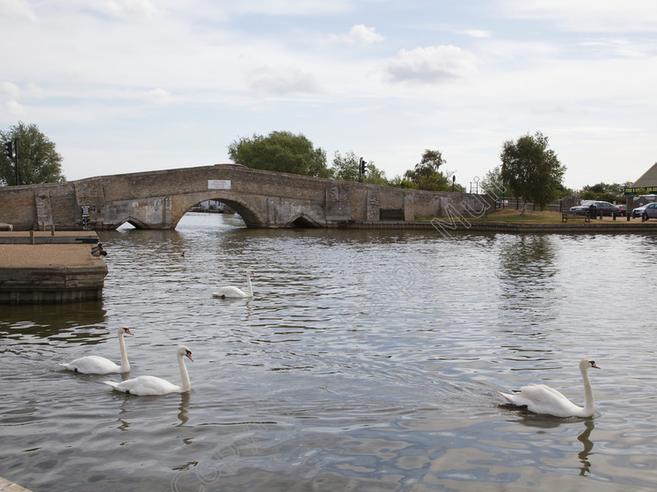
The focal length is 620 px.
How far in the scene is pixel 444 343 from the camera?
1115cm

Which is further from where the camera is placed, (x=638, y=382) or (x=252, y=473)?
(x=638, y=382)

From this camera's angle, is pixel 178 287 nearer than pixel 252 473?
No

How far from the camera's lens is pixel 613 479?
6006 millimetres

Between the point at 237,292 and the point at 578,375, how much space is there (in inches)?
350

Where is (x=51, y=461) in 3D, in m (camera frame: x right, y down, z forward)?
(-2.72, 2.12, 6.15)

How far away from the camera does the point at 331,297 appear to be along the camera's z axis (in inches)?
642

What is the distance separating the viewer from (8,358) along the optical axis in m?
9.68

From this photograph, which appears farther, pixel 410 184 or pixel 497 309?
pixel 410 184

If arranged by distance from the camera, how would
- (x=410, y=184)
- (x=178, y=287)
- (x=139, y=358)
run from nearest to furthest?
(x=139, y=358)
(x=178, y=287)
(x=410, y=184)

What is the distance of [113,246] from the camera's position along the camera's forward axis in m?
31.4

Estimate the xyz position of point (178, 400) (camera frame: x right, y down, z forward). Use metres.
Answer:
(-1.91, 1.96, 7.92)

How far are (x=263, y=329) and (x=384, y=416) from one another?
517 centimetres

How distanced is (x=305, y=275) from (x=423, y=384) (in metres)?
12.4

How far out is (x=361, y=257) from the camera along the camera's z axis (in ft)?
90.2

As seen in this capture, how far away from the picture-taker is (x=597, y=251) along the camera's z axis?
3105 centimetres

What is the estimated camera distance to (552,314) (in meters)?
14.1

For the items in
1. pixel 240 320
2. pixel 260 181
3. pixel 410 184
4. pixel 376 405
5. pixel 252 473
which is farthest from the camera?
pixel 410 184

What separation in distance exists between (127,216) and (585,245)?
30.3 metres

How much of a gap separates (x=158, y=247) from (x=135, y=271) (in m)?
10.8

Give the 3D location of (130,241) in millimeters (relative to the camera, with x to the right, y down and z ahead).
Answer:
(-11190, -274, 35359)

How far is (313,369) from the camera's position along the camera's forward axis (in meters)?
9.35

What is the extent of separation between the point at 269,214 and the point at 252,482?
45.9 metres
